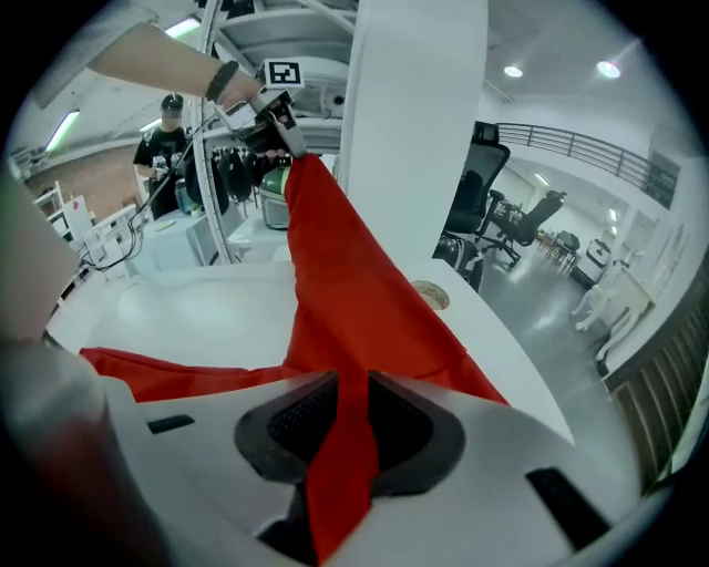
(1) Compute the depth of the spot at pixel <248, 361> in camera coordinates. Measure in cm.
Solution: It's about 12.2 cm away.
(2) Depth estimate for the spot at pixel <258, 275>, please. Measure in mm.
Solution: Somewhere near 208 mm.
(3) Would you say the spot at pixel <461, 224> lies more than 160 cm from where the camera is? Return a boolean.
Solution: false
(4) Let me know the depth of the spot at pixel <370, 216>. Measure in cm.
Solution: Looks like 33.9 cm.
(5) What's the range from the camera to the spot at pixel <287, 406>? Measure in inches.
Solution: I'd estimate 2.4 in.
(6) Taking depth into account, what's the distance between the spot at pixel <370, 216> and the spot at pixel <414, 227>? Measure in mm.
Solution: I'd say 111 mm.
